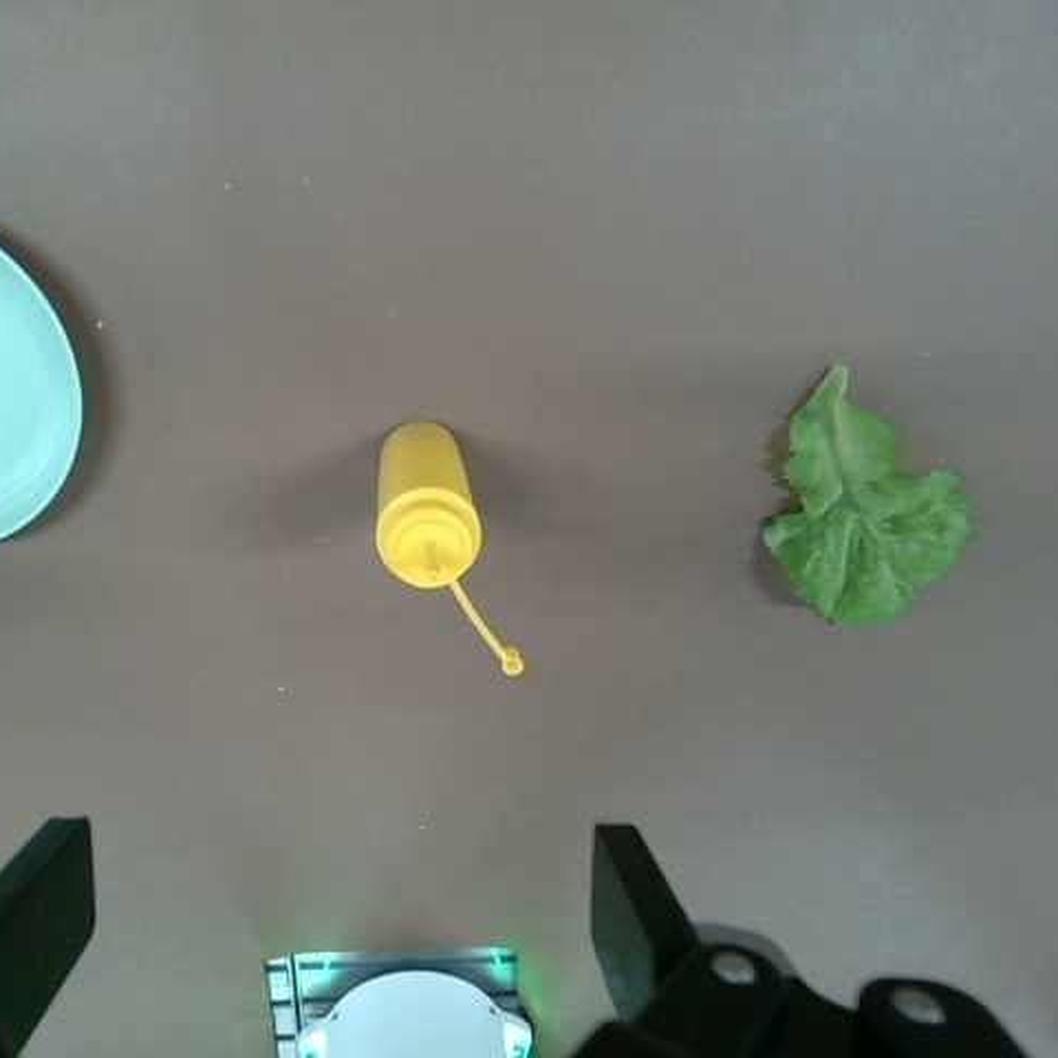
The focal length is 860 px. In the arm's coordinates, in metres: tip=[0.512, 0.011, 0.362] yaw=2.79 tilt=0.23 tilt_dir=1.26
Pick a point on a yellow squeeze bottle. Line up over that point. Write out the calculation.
Yellow squeeze bottle: pixel (428, 519)
Where the gripper would land: (375, 424)
Offset right in the image ≈ 0.025 m
Offset up in the image ≈ -0.010 m
Image right, in the arm's axes = (cos(yaw), sin(yaw)) = (cos(2.79), sin(2.79)) = (-0.939, 0.344)
Image up, in the arm's axes = (-sin(yaw), cos(yaw)) = (-0.344, -0.939)
Move = offset right · image right + offset up · image up = 0.025 · (-0.939, 0.344) + (-0.010) · (-0.344, -0.939) = (-0.020, 0.018) m
Target = tip + move = (0.512, 0.011) + (-0.020, 0.018) = (0.492, 0.029) m
Length of the move = √((-0.020)² + 0.018²) = 0.027 m
Lined up to begin with (within 0.02 m)? 0.027 ≥ 0.02, so no
